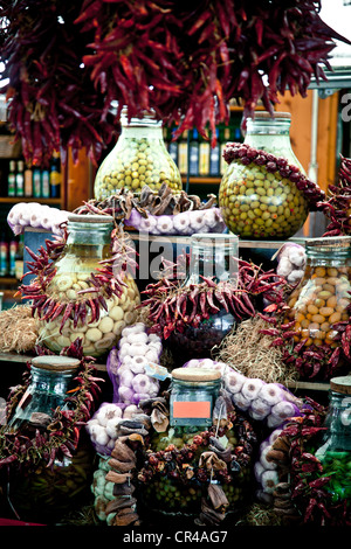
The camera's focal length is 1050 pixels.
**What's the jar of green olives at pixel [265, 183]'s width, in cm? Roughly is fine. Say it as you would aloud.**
Eighteen centimetres.

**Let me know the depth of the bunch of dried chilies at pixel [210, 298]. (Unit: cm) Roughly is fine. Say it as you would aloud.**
Two hundred twenty-nine centimetres.

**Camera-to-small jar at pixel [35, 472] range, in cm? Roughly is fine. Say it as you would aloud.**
Two hundred twenty-one centimetres.

